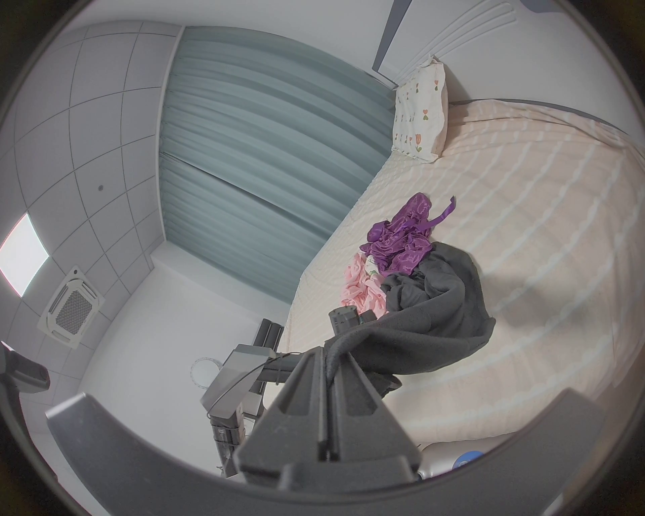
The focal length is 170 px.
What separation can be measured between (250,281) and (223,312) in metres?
0.769

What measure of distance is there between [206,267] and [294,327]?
2.455m

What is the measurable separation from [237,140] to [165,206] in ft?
5.977

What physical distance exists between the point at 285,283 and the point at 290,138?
6.991ft

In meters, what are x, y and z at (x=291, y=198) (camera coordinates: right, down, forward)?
(-0.330, -0.650, 1.817)

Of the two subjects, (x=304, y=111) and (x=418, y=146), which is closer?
(x=418, y=146)

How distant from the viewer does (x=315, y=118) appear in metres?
1.265

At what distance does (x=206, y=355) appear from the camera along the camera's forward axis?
2.308 metres

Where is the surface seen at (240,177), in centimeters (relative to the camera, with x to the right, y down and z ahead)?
(-91.3, -90.4, 172.6)

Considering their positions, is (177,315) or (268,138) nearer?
(268,138)

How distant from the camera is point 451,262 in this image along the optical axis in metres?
0.332

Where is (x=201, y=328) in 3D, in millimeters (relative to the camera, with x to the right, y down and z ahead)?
(-2070, 1211, 2510)

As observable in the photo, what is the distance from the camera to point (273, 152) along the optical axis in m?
1.510

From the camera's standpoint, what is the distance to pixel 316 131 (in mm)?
1338

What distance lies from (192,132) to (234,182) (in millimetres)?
810

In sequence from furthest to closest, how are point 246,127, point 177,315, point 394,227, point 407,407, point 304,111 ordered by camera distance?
point 177,315 > point 246,127 > point 304,111 > point 394,227 > point 407,407

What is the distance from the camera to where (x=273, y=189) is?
70.24 inches

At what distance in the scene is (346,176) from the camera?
157.7 centimetres

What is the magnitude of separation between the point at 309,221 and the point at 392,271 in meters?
1.592

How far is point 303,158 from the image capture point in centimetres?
151.4

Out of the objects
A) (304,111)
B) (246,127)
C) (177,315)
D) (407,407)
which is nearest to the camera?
(407,407)

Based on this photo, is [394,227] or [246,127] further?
[246,127]

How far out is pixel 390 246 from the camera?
54.8cm
